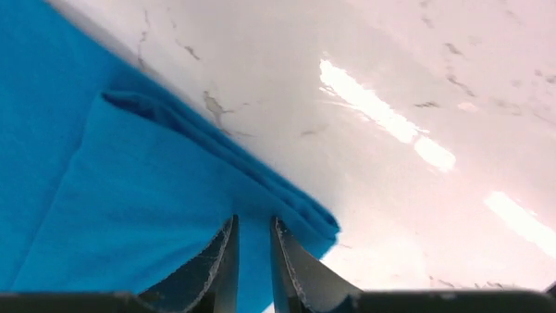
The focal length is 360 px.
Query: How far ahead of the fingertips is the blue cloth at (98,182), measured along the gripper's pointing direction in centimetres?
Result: 1.7 cm or so.
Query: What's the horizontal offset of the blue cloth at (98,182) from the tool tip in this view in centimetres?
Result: Estimate: 6.6 cm left.
